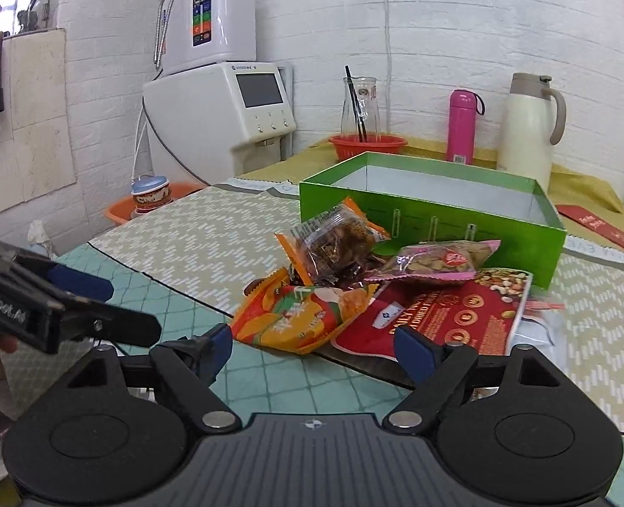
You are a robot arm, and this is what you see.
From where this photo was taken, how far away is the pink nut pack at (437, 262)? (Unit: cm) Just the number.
20.4
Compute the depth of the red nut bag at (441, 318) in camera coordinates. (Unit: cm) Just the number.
18.9
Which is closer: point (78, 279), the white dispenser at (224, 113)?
point (78, 279)
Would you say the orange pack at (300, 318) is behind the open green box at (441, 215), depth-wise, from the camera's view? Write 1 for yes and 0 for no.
0
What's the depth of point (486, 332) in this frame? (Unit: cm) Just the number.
16.6
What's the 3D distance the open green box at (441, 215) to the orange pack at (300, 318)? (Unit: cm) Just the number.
16.1
